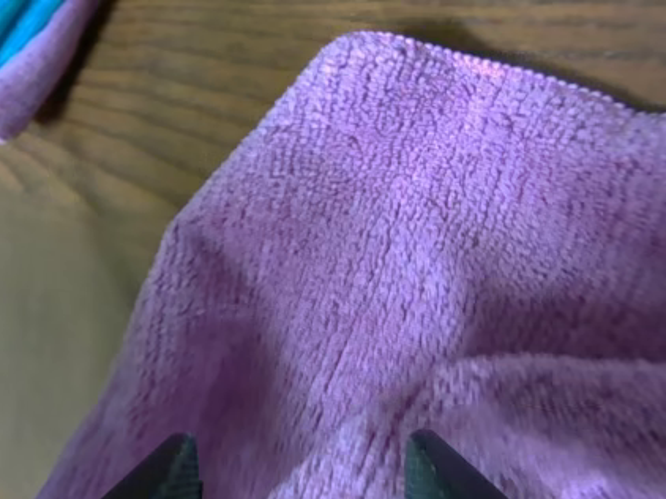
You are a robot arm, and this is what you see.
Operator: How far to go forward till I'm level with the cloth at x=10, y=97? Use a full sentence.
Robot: Counting only the direction the gripper points, the cloth at x=10, y=97 is ahead of the jaw tips by 18.7cm.
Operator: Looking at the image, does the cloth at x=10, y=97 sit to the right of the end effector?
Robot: nope
